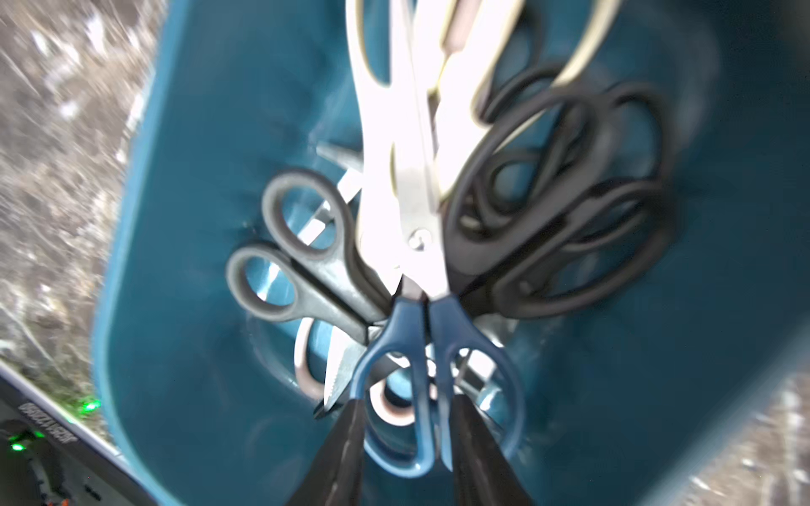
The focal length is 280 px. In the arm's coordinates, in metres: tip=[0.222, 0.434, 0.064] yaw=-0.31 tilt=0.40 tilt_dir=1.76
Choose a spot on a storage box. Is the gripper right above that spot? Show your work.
Storage box: at (197, 176)
Where the gripper would land: (403, 413)
Offset right in the picture ≈ -0.071 m
Offset up in the picture ≈ 0.074 m
Picture right, in the arm's axes = (cos(yaw), sin(yaw)) = (cos(-0.31), sin(-0.31)) = (0.952, -0.305)
Picture up, in the arm's axes = (-sin(yaw), cos(yaw)) = (0.305, 0.952)
Move = offset right · picture right + offset up · picture up = -0.071 · (0.952, -0.305) + 0.074 · (0.305, 0.952) = (-0.045, 0.092) m
New position = tip + move = (0.222, 0.434) + (-0.045, 0.092) = (0.177, 0.526) m
Distance to move = √((-0.045)² + 0.092²) = 0.102 m
Lined up (within 0.02 m)? 0.102 ≥ 0.02, so no
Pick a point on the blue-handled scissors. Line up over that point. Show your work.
Blue-handled scissors: at (410, 323)
Where the gripper would land: (403, 413)
Offset right in the picture ≈ 0.002 m
Offset up in the picture ≈ 0.028 m
Picture right, in the arm's axes = (cos(yaw), sin(yaw)) = (cos(-0.31), sin(-0.31)) = (0.952, -0.305)
Picture up, in the arm's axes = (-sin(yaw), cos(yaw)) = (0.305, 0.952)
Move = offset right · picture right + offset up · picture up = 0.002 · (0.952, -0.305) + 0.028 · (0.305, 0.952) = (0.010, 0.026) m
New position = tip + move = (0.222, 0.434) + (0.010, 0.026) = (0.232, 0.460) m
Distance to move = √(0.010² + 0.026²) = 0.028 m
Already lined up (within 0.02 m)? 0.028 ≥ 0.02, so no
